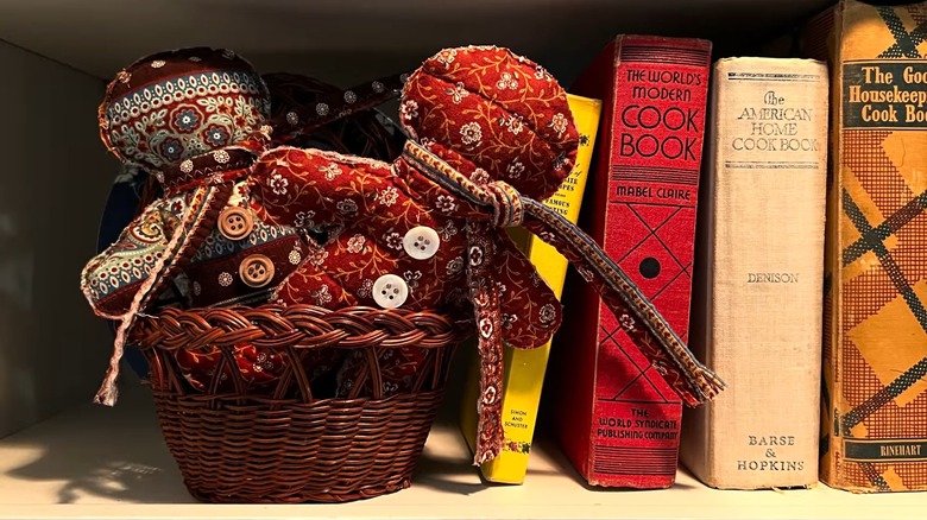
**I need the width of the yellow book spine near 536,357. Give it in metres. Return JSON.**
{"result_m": 0.019}

